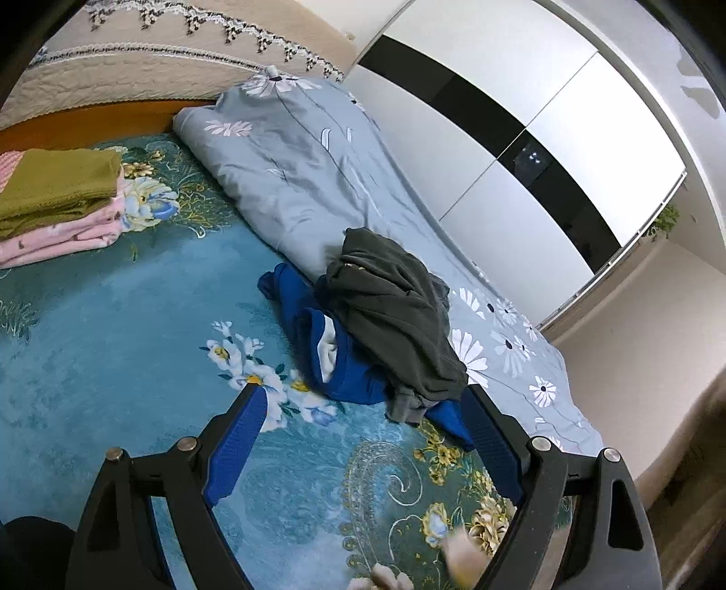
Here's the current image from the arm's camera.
In the real scene, the surface at [259, 511] and the surface at [542, 407] are separated by 82.4cm, point to point.
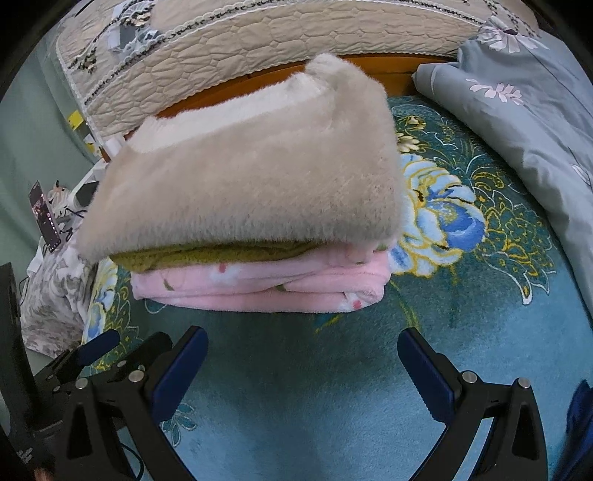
In the real scene, the surface at [228, 444] and the surface at [116, 248] are separated by 20.3cm, point to point.
